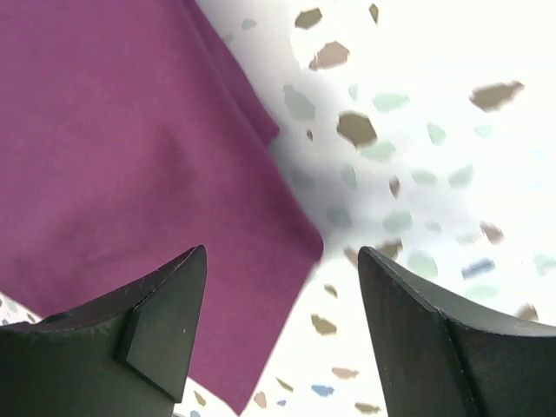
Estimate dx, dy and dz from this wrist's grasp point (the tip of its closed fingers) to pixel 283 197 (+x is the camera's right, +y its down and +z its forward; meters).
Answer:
(0.001, -0.027, 0.038)

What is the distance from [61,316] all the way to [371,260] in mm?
98

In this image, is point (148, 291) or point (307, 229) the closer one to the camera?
point (148, 291)

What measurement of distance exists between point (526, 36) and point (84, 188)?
0.243 metres

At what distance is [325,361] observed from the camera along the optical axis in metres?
0.235

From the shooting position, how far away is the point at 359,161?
0.179 metres

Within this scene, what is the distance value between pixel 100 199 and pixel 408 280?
0.190 m

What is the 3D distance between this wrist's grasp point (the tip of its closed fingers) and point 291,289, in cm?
7.9

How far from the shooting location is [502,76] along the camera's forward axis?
14.4 centimetres

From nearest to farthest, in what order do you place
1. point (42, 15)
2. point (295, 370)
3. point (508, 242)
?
point (508, 242) < point (42, 15) < point (295, 370)

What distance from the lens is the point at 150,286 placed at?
9.7 centimetres

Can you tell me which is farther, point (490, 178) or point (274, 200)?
point (274, 200)

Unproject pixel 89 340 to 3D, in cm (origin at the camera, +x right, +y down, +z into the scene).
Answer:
(-3.5, 2.3, 6.1)

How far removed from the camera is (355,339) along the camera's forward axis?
21.9 centimetres

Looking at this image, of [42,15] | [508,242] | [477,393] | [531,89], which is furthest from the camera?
[42,15]

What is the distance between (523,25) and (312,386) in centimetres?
24.2

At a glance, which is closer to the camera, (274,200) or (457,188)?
(457,188)

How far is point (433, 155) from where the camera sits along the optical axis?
165mm

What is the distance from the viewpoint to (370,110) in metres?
0.169

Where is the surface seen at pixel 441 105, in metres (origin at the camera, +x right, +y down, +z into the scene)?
(0.072, -0.050, 0.156)

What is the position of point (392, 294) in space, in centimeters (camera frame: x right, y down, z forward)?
(3.2, 2.4, 10.3)

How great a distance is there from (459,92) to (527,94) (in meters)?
0.026

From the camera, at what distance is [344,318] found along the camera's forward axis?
217 mm

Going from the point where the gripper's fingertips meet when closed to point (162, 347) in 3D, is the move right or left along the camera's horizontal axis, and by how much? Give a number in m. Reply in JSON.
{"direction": "left", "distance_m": 0.033}

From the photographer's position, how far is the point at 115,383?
0.230 ft

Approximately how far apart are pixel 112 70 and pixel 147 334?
160 mm

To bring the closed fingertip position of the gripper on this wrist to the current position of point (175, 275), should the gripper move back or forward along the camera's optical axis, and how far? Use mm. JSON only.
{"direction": "back", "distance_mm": 42}
